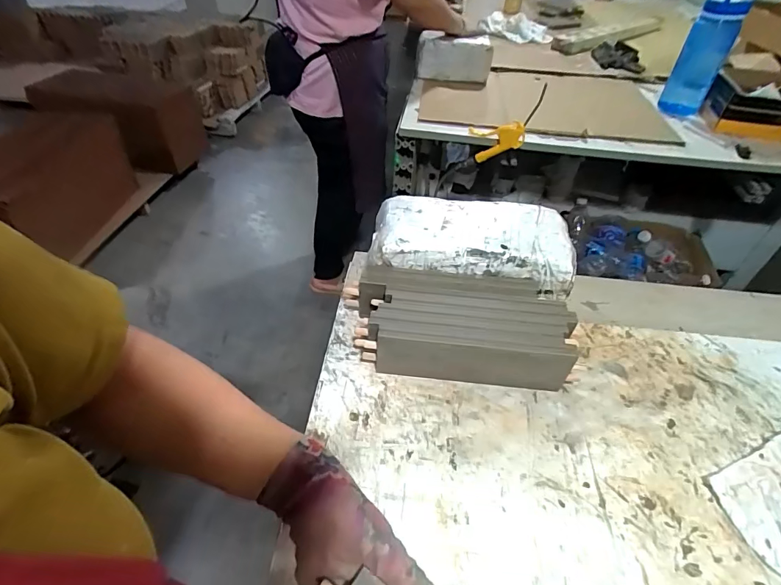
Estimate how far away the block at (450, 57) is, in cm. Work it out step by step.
Edge pixels: (416, 54), (492, 60)
Physical size ~ 21.7 cm
Size in the image = sqrt((492 - 416)**2 + (60 - 54)**2) = 76 px
Focal length ~ 420 px
Distance from the camera = focal length * physical size / size in the image = 420 * 21.7 / 76 = 119.9 cm
